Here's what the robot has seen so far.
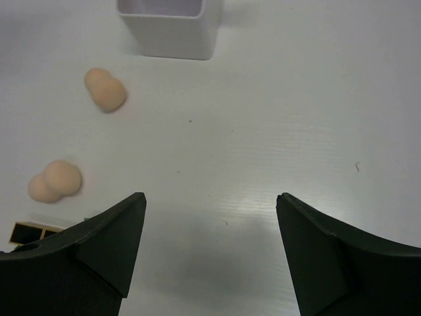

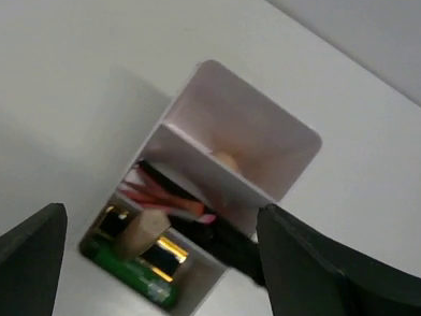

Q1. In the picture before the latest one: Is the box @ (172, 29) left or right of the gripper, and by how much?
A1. 0.04 metres left.

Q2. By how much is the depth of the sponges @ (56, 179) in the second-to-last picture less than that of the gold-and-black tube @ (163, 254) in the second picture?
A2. 0.07 metres.

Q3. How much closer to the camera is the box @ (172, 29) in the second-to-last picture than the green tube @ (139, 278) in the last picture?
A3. 0.04 metres.

